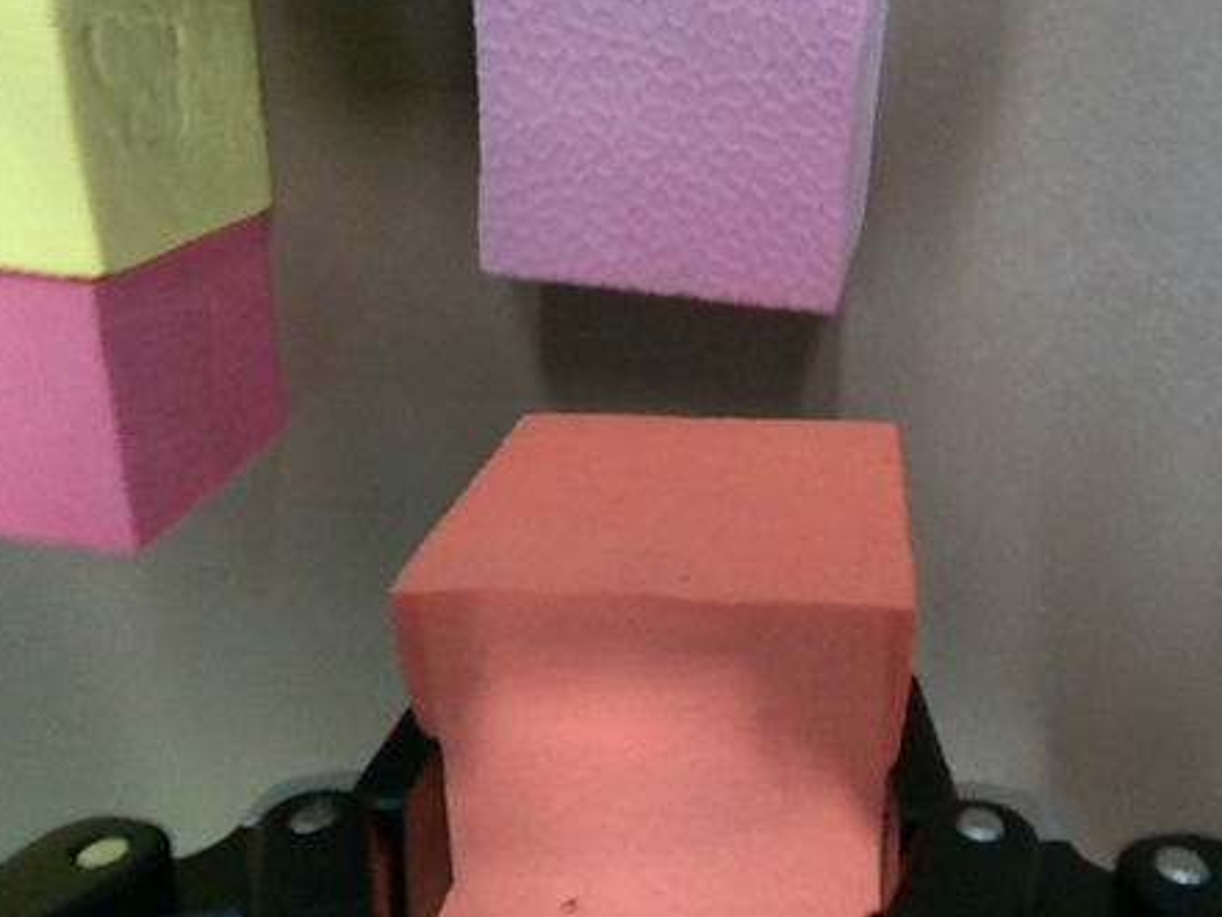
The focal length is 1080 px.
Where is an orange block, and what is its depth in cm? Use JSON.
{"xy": [658, 610], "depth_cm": 12.5}
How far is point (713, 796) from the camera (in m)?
0.13
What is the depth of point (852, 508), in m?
0.15
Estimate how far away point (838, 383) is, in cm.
24.0
